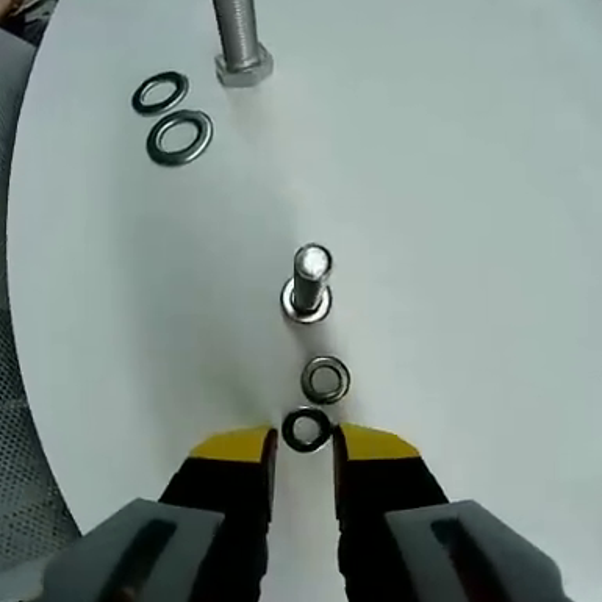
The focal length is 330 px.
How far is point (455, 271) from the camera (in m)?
0.140
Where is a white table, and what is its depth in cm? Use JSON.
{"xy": [519, 175], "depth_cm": 15.1}
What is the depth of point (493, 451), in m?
0.121
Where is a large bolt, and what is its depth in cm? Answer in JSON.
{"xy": [235, 24], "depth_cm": 12.4}
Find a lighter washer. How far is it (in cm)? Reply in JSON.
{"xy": [327, 377], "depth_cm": 13.1}
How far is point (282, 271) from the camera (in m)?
0.141
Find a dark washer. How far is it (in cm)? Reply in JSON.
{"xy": [305, 430], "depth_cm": 12.7}
